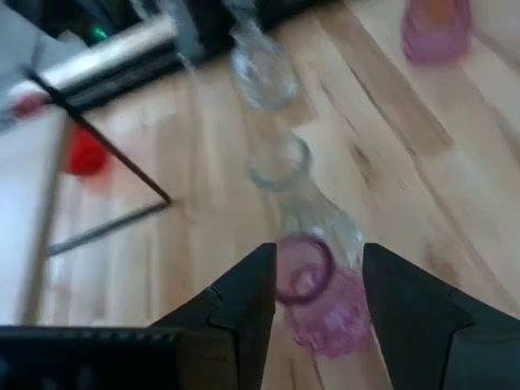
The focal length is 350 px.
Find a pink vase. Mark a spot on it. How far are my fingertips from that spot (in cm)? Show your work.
Where the fingertips would meet: at (325, 259), depth ≈ 11.0 cm
Pink vase: at (436, 22), depth ≈ 34.5 cm
Forward = object depth - fingertip depth = 34.5 - 11.0 = 23.5 cm
Right of the fingertips ≈ 13.2 cm
Down from the fingertips ≈ -19.3 cm
Straight-line distance = sqrt(forward^2 + right^2 + down^2) = sqrt(23.5^2 + 13.2^2 + (-19.3)^2) = 33.2 cm
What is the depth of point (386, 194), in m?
0.307
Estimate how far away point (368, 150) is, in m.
0.339
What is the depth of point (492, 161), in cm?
29.4
